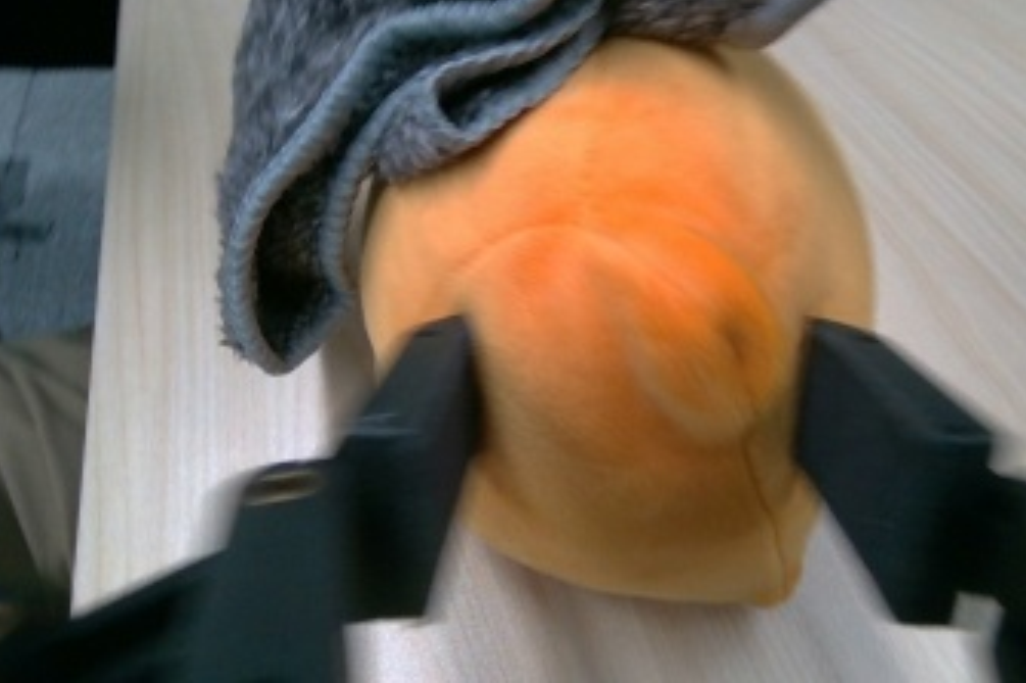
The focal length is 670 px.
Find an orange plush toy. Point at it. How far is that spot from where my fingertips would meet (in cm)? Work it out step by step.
Where the fingertips would meet: at (625, 354), depth: about 11.2 cm
Orange plush toy: at (632, 231), depth: about 8.5 cm
Ahead = object depth - fingertip depth = 8.5 - 11.2 = -2.7 cm
Right of the fingertips: about -0.1 cm
Down from the fingertips: about -1.7 cm
Distance = sqrt(ahead^2 + right^2 + down^2) = sqrt((-2.7)^2 + (-0.1)^2 + (-1.7)^2) = 3.2 cm
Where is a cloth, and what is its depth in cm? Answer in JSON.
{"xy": [10, 387], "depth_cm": 27.2}
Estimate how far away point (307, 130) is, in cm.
11.9
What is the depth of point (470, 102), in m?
0.094
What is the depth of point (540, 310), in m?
0.085
